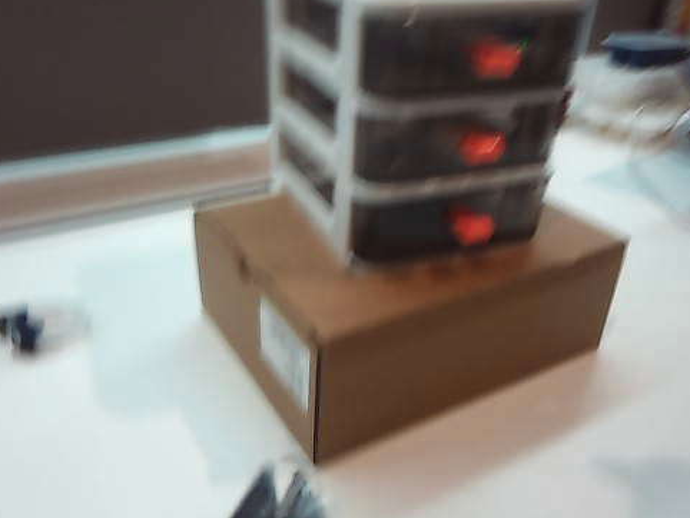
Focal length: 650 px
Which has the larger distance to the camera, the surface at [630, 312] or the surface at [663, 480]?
surface at [630, 312]
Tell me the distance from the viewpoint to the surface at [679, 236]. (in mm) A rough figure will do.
619
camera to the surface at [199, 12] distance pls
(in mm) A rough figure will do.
688
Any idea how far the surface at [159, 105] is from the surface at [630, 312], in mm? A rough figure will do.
521
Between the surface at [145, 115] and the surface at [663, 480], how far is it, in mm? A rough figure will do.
599
